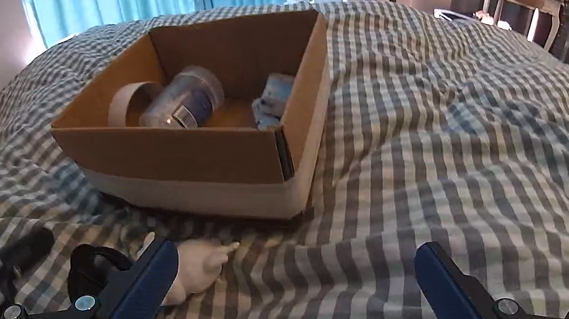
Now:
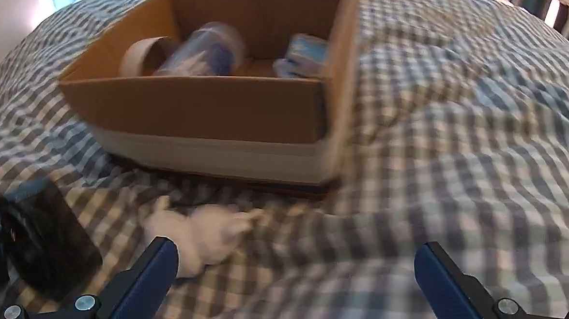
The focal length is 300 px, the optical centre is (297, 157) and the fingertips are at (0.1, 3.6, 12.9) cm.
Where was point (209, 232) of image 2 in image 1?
[194, 264]
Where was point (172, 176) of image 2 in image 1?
[160, 213]
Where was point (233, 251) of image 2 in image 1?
[215, 280]
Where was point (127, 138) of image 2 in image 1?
[117, 180]
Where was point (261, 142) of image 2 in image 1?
[234, 183]
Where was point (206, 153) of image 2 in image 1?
[187, 193]
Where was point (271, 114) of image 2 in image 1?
[239, 160]
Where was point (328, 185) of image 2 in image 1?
[299, 219]
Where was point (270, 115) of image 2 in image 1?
[238, 161]
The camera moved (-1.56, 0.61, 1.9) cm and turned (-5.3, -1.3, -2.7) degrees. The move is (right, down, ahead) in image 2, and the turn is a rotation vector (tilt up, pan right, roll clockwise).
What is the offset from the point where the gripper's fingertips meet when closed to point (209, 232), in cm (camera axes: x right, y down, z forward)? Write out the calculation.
In image 1: (194, 264)
Lens distortion: too large to triangulate
Depth by eye ≈ 17.4 cm
Right of the camera ≈ -5.4 cm
Down from the camera ≈ 4.6 cm
Offset = (right, down, depth) − fingertips = (-5.4, 4.6, 17.4) − (0.1, 3.6, 12.9) = (-5.5, 1.0, 4.5) cm
Between the fingers? no
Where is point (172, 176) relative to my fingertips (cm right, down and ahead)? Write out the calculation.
In image 1: (160, 213)
Lens distortion: too large to triangulate
Depth by eye ≈ 22.6 cm
Right of the camera ≈ -10.1 cm
Down from the camera ≈ 1.5 cm
Offset = (right, down, depth) − fingertips = (-10.1, 1.5, 22.6) − (0.1, 3.6, 12.9) = (-10.2, -2.1, 9.7) cm
Between the fingers? no
